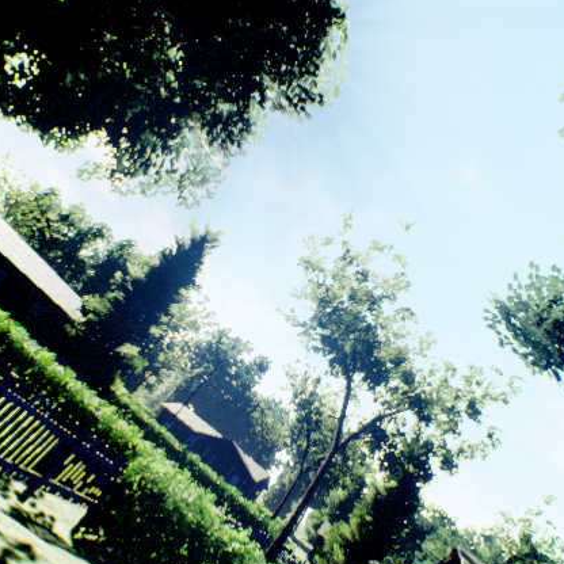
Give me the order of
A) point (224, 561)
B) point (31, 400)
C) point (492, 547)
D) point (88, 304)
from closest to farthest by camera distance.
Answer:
point (31, 400) → point (224, 561) → point (88, 304) → point (492, 547)

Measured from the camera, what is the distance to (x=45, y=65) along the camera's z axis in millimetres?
17830

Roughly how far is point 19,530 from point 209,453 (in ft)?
230

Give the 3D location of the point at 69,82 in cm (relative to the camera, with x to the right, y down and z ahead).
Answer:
(-1003, -939, 2074)

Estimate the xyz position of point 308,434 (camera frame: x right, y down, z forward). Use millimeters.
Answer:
(3692, 21606, 60324)

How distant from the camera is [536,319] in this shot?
14.7 m

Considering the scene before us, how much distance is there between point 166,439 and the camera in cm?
4209

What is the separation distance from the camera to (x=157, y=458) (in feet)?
55.5

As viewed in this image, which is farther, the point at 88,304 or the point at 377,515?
the point at 88,304

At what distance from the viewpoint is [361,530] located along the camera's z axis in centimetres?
3477

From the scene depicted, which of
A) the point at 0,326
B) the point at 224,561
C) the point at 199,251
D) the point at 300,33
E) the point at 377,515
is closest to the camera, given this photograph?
the point at 224,561

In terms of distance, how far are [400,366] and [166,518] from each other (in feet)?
80.3

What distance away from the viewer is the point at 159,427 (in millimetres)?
42654

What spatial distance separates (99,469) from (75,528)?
1.52 meters

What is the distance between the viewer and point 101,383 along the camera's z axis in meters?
39.2

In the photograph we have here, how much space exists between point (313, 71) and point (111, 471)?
1437 centimetres

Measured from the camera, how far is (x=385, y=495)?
36.8m

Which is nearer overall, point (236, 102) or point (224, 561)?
point (224, 561)

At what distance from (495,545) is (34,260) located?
82.9 m

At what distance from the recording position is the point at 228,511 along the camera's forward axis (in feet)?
125

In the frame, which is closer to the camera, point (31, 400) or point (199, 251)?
point (31, 400)

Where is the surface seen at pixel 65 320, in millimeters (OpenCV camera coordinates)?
(-19648, 3584, 38943)

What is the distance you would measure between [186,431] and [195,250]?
40517mm
